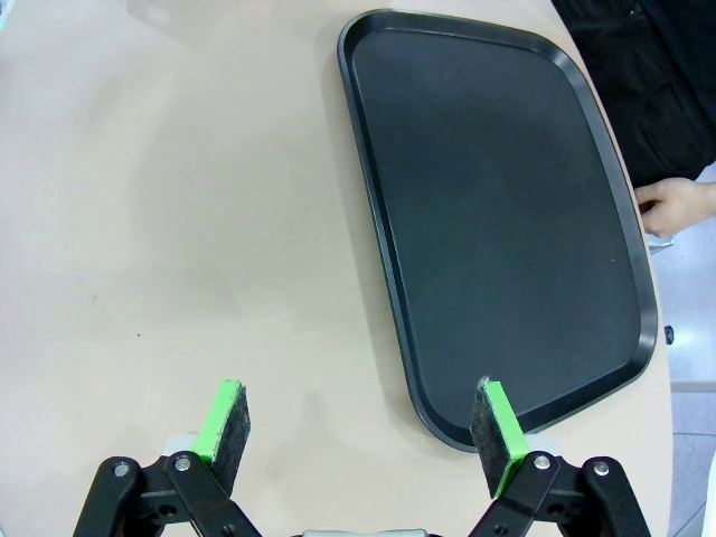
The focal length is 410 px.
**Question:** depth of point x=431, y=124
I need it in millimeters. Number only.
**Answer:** 284

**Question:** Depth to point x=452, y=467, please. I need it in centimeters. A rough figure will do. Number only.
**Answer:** 25

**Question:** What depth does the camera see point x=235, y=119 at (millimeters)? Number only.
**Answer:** 248

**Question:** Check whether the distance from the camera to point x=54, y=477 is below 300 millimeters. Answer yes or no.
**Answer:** yes

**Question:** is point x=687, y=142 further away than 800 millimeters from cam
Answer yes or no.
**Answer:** no

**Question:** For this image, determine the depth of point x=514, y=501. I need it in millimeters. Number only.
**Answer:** 75

